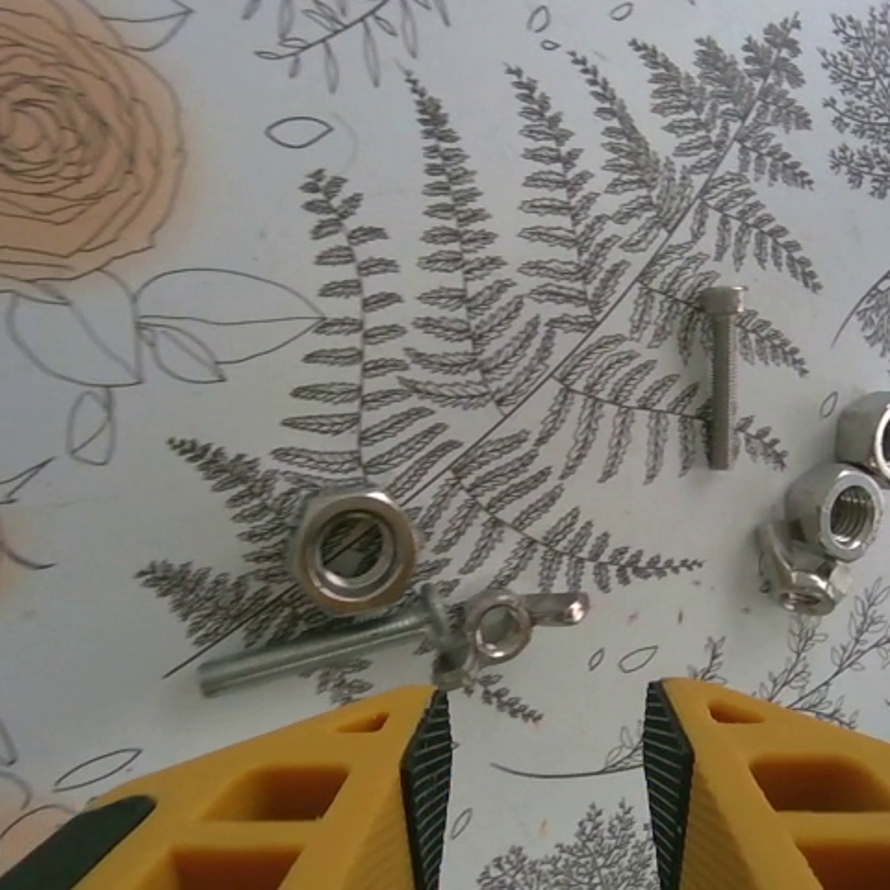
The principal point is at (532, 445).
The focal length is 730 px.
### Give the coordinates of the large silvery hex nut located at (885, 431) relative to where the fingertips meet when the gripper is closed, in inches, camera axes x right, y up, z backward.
(3.0, 1.5, -2.7)

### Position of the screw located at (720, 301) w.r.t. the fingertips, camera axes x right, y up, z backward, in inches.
(1.3, 2.4, -1.7)

